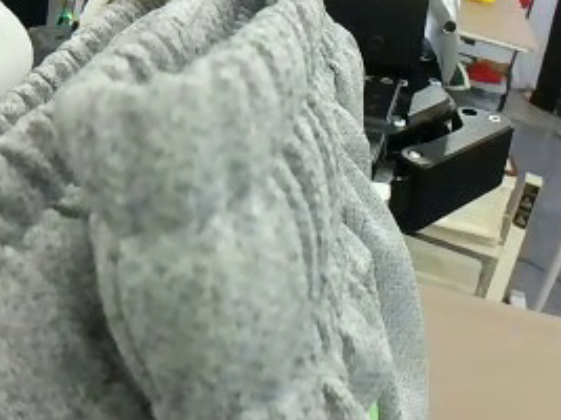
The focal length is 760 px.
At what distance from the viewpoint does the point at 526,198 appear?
192.4 cm

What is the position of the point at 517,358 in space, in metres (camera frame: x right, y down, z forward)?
(0.263, 0.166, 0.808)

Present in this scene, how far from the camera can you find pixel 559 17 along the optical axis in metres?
3.98

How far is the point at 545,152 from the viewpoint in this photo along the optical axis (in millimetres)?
3732

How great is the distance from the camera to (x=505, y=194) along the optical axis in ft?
6.34

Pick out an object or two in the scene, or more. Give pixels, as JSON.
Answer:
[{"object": "bunched cloth", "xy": [200, 316]}]

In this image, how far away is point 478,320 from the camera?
0.86 m

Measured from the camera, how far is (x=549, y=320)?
2.892 feet

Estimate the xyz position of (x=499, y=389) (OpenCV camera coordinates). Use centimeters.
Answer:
(22.7, 18.8, 75.7)

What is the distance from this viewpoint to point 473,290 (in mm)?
2223

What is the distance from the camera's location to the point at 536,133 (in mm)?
3943
